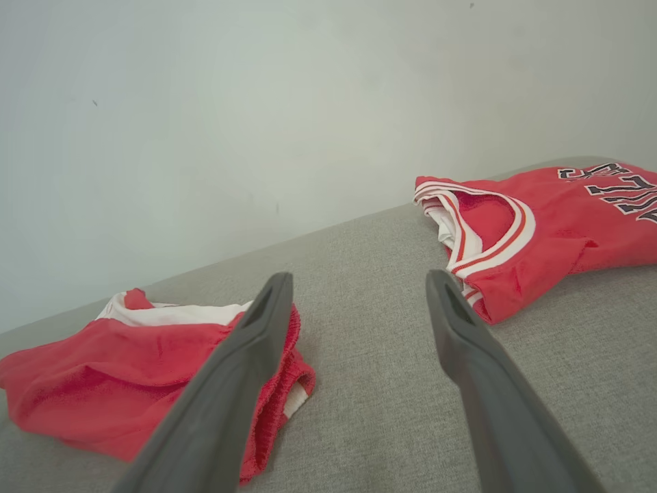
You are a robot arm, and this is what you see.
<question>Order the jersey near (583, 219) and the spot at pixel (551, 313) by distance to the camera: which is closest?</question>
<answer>spot at pixel (551, 313)</answer>
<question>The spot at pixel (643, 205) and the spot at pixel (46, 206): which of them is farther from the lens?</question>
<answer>spot at pixel (46, 206)</answer>
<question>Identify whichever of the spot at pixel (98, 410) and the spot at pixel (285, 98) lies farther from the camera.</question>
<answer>spot at pixel (285, 98)</answer>
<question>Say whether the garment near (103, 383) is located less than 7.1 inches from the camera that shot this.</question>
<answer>no</answer>
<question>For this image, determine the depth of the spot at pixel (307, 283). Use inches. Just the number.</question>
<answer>12.7</answer>
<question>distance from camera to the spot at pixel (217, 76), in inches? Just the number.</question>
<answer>21.1</answer>
